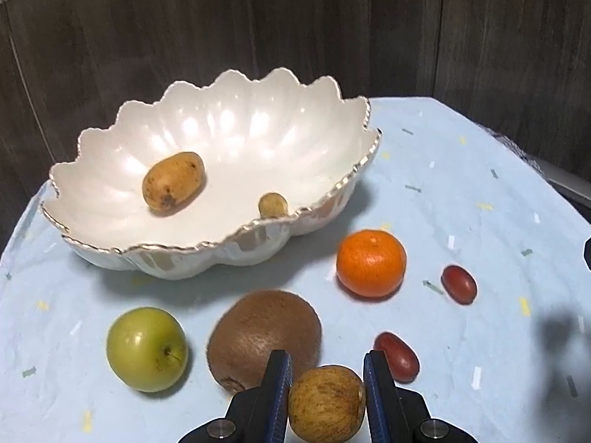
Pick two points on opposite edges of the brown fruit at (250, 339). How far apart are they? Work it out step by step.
True span ≈ 5.9 cm
Edge pixels: (206, 351), (319, 323)
Apparent span = sqrt((319 - 206)^2 + (351 - 323)^2) = 116 px
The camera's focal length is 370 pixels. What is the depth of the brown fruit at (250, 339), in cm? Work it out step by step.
Distance = focal length * true span / apparent span = 370 * 5.9 / 116 = 18.8 cm
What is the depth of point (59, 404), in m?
0.176
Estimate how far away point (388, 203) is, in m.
0.301
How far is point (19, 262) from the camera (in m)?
0.254
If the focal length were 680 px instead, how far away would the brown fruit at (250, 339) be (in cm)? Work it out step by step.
Distance = focal length * true span / apparent span = 680 * 5.9 / 116 = 34.6 cm
